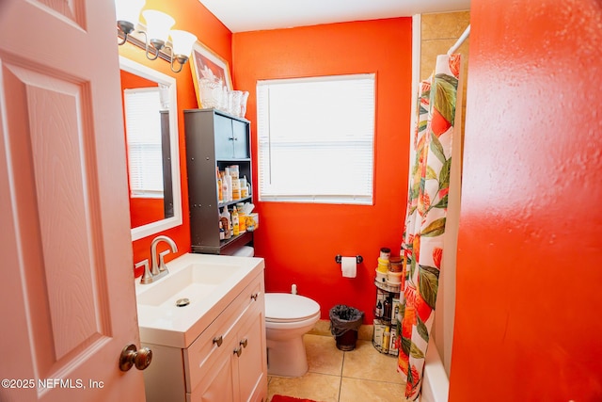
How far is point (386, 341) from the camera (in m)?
2.232
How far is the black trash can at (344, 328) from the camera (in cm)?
230.6
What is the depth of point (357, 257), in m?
2.396
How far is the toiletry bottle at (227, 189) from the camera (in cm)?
198.9
